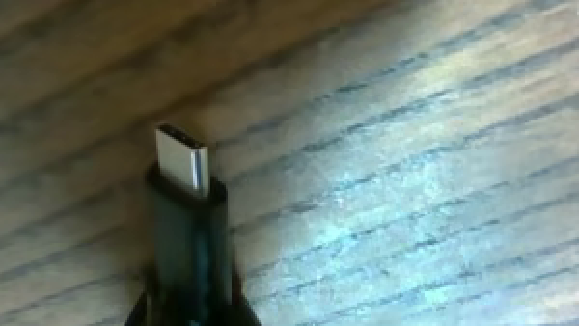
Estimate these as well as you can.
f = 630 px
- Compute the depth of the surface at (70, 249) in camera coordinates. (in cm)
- 9.0 centimetres
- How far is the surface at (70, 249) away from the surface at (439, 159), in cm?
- 5.3 centimetres
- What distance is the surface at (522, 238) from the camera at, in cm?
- 9.4 centimetres
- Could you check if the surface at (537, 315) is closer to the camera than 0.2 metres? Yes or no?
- Yes
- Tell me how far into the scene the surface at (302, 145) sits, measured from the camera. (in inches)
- 3.2 inches
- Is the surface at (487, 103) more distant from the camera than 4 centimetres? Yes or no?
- Yes
